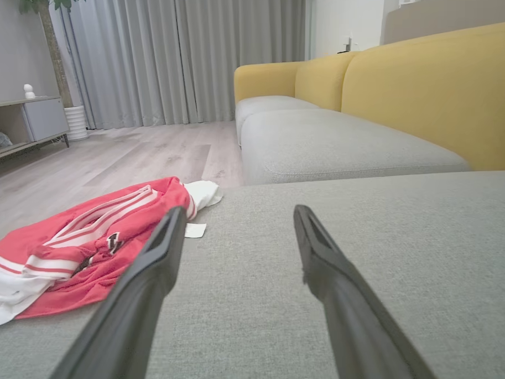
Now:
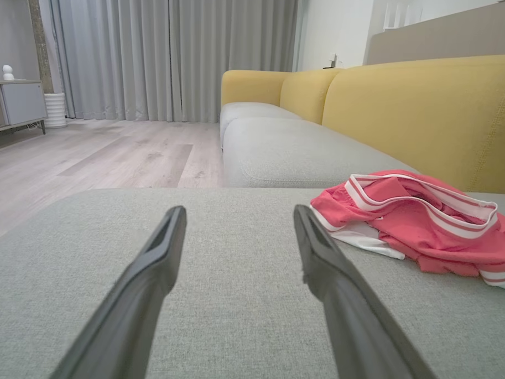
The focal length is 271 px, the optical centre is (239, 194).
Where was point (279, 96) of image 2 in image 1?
[294, 87]
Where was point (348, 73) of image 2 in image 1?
[366, 55]
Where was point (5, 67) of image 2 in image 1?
[26, 86]
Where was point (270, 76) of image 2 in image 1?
[282, 67]
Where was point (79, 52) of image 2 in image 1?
[94, 64]
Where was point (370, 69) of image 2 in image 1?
[390, 48]
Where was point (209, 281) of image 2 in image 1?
[241, 289]
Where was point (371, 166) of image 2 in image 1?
[399, 150]
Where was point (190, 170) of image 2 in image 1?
[210, 170]
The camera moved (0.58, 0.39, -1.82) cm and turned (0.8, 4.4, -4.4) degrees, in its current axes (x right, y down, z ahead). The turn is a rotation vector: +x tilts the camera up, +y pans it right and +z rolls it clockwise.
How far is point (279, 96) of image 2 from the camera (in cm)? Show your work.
In image 1: (294, 87)
Lens distortion: small
Corrected for the turn = (294, 87) rotated by (-0.8, -4.4, 4.4) degrees = (280, 96)
Shift in x = 280 - 279 = 1 px, too small to triangulate
Estimated depth ≈ 281.2 cm
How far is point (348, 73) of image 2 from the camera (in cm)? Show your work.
In image 1: (366, 55)
Lens distortion: small
Corrected for the turn = (366, 55) rotated by (-0.8, -4.4, 4.4) degrees = (350, 73)
Shift in x = 350 - 348 = 2 px, too small to triangulate
Estimated depth ≈ 144.6 cm
